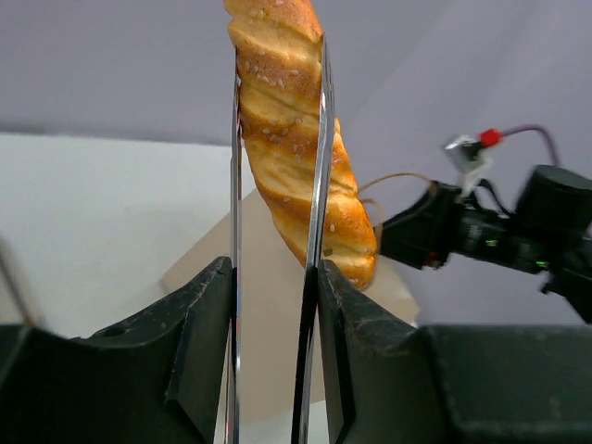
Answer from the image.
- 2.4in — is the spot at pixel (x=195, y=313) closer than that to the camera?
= No
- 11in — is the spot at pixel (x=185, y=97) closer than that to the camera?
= No
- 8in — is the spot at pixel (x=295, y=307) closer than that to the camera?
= No
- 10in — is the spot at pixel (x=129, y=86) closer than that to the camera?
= No
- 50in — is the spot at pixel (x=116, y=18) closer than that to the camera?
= Yes
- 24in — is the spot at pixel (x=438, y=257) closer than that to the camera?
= Yes
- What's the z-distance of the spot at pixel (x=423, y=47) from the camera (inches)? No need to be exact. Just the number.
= 35
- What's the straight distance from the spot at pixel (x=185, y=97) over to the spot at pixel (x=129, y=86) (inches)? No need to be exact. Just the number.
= 4
